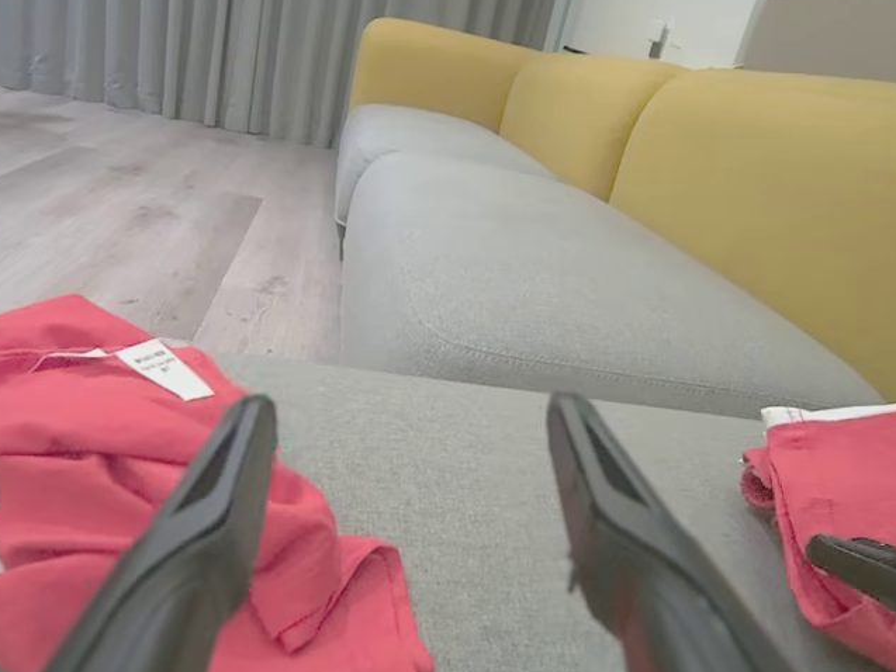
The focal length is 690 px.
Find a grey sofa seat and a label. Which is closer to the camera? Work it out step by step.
Grey sofa seat: at (515, 290), depth: about 72.8 cm
Label: at (146, 356), depth: about 27.2 cm
Comparison: 27.2 < 72.8
Closer: label
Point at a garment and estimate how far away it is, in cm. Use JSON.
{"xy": [3, 444], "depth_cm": 20.7}
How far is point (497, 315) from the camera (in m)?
0.67
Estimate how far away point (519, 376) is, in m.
0.64
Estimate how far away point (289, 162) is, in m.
3.00
